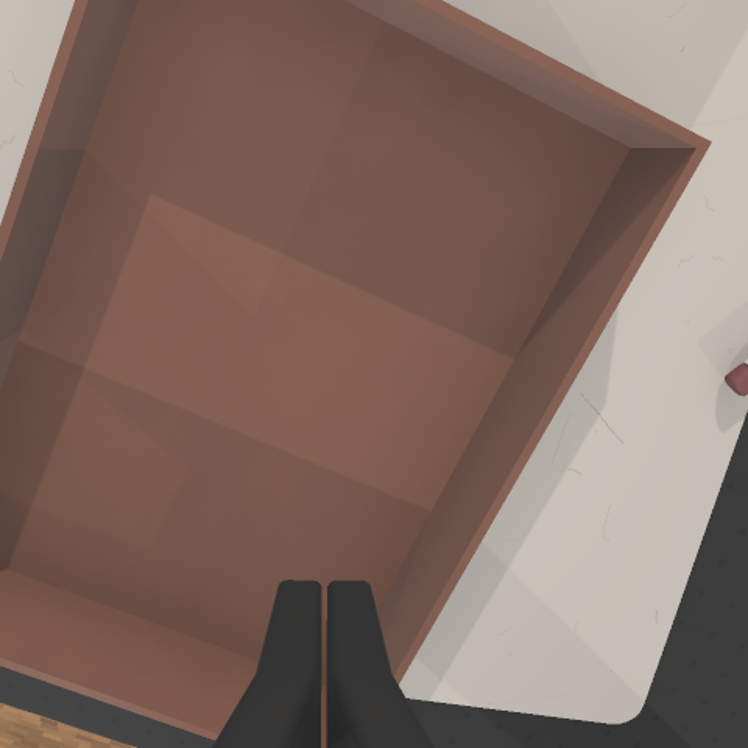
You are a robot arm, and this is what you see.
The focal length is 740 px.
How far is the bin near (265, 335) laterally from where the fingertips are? Around 2.4cm left.
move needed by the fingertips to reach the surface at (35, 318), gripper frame The move is 11.2cm left, 2.1cm up and 16.3cm forward.
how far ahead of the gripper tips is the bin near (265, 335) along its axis 16.5cm.
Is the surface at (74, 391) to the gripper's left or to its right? Left for the surface at (74, 391).
